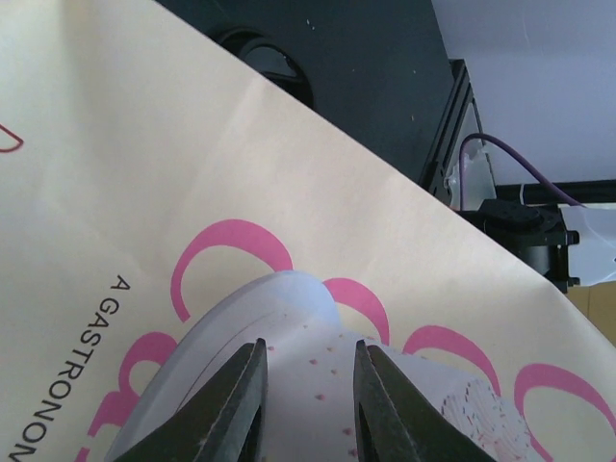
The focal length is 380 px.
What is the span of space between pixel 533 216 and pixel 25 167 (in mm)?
381

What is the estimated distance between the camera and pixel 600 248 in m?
0.334

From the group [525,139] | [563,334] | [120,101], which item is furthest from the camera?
[525,139]

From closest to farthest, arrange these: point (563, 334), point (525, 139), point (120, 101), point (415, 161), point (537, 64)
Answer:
point (563, 334), point (120, 101), point (415, 161), point (537, 64), point (525, 139)

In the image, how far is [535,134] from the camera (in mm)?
662

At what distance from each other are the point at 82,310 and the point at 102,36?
0.117m

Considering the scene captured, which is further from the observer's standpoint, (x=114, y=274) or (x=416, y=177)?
(x=416, y=177)

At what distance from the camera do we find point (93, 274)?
15.5 centimetres

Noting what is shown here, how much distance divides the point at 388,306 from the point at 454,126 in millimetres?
479

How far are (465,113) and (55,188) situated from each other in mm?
586

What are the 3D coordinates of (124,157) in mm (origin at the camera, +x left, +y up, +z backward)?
(81, 33, -165)

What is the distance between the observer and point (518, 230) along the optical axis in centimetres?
35.4

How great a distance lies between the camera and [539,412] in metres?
0.130

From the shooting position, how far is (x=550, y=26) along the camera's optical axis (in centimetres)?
50.3

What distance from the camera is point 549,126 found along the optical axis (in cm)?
64.0

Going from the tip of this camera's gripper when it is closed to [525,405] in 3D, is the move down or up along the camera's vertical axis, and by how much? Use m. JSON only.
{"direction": "down", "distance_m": 0.028}

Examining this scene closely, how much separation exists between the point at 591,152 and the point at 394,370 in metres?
0.773

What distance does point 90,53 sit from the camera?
0.521 ft

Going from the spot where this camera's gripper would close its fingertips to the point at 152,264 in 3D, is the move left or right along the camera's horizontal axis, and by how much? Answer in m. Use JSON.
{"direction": "left", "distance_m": 0.070}

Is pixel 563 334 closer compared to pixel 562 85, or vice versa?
pixel 563 334

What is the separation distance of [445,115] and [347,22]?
248 mm

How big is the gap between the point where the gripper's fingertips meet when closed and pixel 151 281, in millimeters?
98

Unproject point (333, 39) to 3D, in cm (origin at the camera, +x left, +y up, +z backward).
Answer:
(-2.0, 16.1, -31.4)

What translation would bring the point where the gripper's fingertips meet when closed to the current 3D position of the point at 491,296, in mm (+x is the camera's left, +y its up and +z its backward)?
(-71, 8, -52)

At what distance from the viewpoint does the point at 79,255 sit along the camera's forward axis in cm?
15.3

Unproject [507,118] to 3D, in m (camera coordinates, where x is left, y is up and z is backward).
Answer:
(-0.345, 0.199, -0.652)

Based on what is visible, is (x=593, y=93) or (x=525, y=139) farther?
(x=525, y=139)
